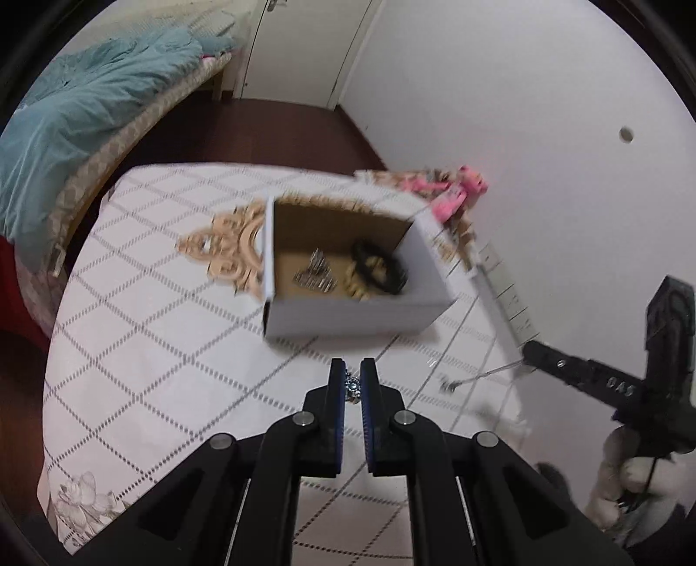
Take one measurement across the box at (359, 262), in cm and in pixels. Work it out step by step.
Real size ~ 13.6 cm
Edges: (359, 335), (360, 211)
Size in pixels = sqrt((360 - 359)**2 + (335 - 211)**2) = 124 px
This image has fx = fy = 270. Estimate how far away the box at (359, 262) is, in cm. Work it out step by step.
Depth = focal length * real size / size in pixels = 270 * 13.6 / 124 = 29.6 cm
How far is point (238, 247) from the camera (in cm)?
28.7
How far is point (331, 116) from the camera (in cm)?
192.2
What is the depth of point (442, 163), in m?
0.987
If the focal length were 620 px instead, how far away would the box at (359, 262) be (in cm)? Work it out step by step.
Depth = focal length * real size / size in pixels = 620 * 13.6 / 124 = 68.0 cm
